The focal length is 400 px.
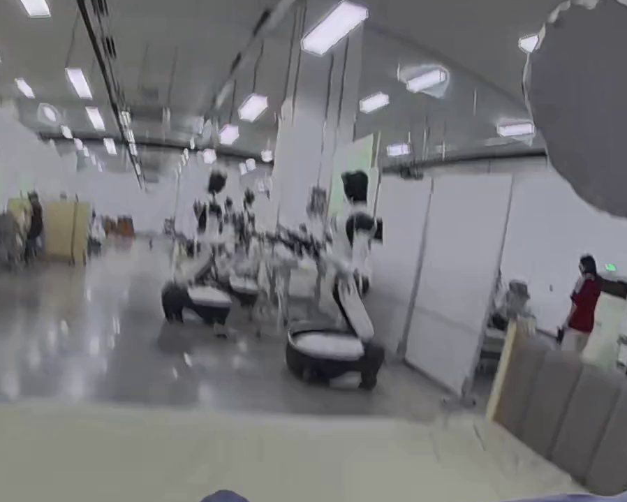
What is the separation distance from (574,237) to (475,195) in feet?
16.82

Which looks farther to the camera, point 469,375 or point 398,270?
point 398,270

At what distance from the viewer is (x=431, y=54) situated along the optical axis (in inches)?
293.68

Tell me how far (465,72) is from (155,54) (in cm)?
642.9

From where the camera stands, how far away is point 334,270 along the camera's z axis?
112.22 inches

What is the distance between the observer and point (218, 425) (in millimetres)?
952

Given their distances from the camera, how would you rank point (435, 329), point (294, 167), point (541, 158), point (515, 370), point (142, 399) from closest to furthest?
point (515, 370) < point (142, 399) < point (435, 329) < point (294, 167) < point (541, 158)

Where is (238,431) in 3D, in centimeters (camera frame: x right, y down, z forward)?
(-18.8, 46.6, 94.0)

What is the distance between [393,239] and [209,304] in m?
2.06

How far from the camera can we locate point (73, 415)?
81.0 centimetres

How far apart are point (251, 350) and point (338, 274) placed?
113.7 cm

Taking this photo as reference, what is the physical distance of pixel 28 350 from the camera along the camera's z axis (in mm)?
2388

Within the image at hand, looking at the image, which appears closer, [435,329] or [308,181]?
[435,329]

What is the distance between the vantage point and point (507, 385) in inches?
52.92

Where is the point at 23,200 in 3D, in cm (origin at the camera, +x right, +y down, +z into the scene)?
(-537.0, -128.6, 622.7)

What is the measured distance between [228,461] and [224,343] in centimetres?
276.7

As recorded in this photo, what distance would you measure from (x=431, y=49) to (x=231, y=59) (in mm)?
4022

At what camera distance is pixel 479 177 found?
3204 millimetres

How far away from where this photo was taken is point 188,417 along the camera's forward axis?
96.1 centimetres

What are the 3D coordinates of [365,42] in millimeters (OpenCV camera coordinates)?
(1158, -4132, 7336)

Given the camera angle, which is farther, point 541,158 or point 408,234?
point 541,158

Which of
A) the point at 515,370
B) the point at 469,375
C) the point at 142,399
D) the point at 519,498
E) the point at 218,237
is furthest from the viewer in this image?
the point at 218,237

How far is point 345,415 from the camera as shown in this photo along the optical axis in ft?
7.57
